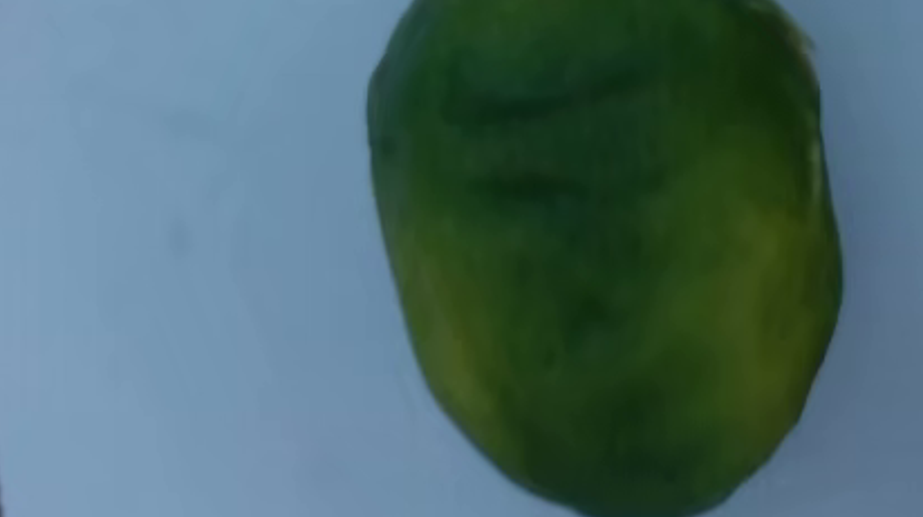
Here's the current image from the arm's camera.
### The green fruit located at x=603, y=224 - right of the hand or not? (yes/no)
Yes.

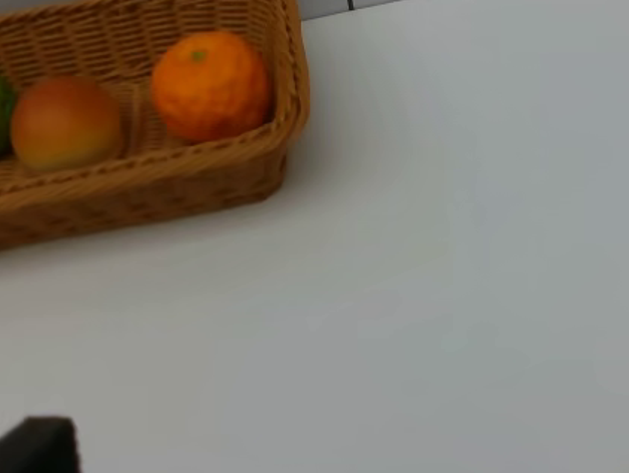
### The tan basket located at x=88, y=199 - right of the hand or not? (yes/no)
No.

